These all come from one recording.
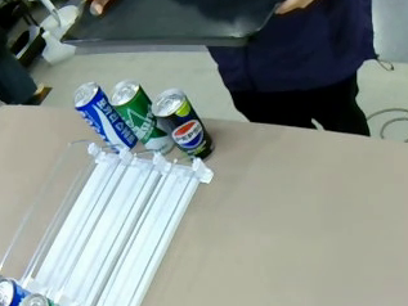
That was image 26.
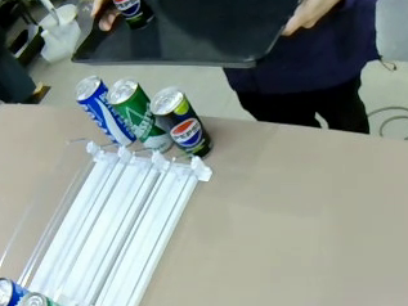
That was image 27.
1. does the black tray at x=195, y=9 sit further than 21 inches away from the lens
yes
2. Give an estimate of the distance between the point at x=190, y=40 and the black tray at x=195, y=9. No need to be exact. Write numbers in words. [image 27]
three inches
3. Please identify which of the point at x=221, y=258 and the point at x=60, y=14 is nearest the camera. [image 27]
the point at x=221, y=258
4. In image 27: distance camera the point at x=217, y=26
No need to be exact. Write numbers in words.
twenty-five inches
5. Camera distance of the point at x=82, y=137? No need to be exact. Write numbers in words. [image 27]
thirty-five inches
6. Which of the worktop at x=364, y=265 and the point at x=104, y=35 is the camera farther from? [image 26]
the point at x=104, y=35
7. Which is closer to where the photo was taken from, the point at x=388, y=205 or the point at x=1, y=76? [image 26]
the point at x=388, y=205
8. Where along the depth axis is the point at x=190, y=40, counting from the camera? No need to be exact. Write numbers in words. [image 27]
twenty-five inches
